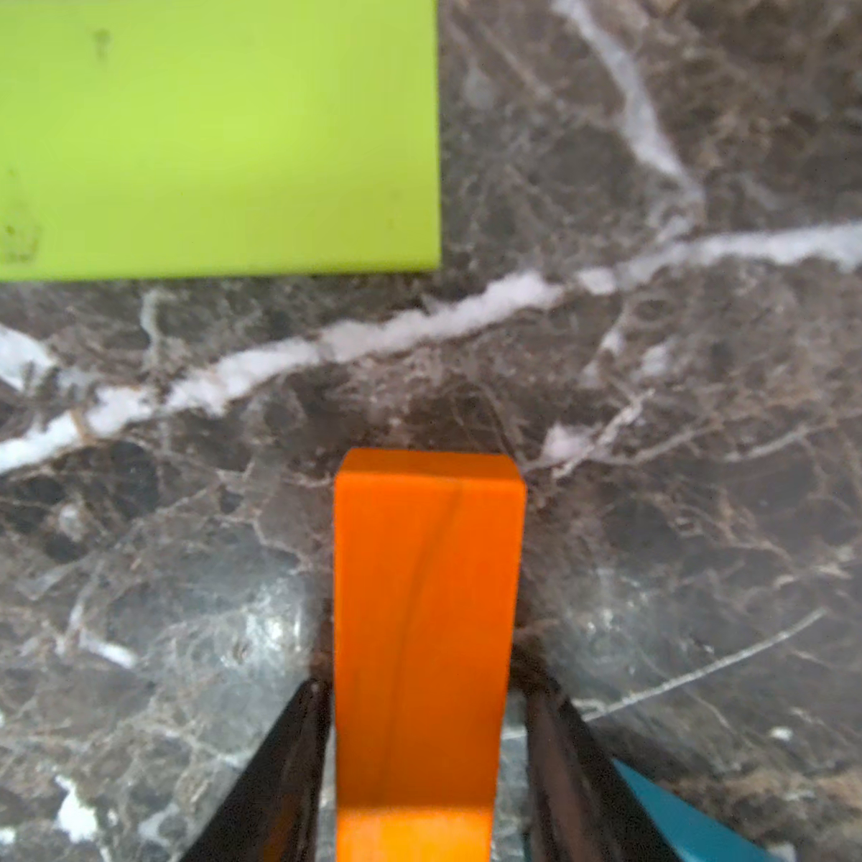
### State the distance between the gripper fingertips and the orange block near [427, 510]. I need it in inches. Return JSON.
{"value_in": 1.9}

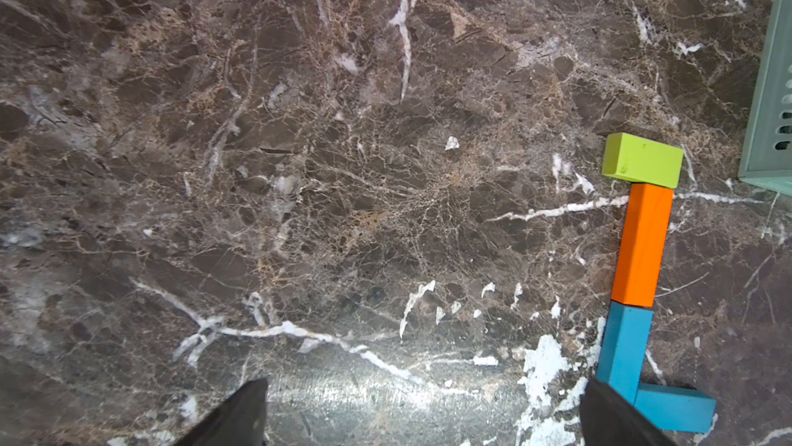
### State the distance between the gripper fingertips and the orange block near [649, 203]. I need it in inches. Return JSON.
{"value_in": 9.6}

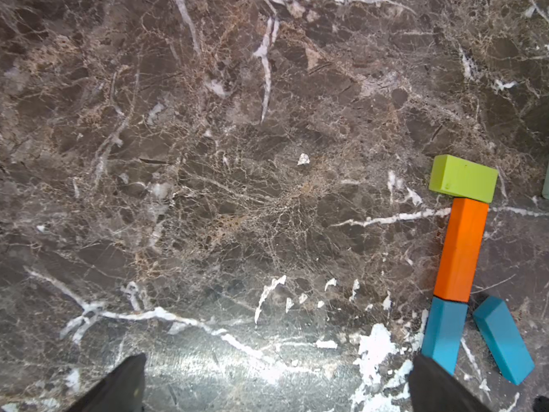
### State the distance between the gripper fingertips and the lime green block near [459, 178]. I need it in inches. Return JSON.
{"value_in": 9.4}

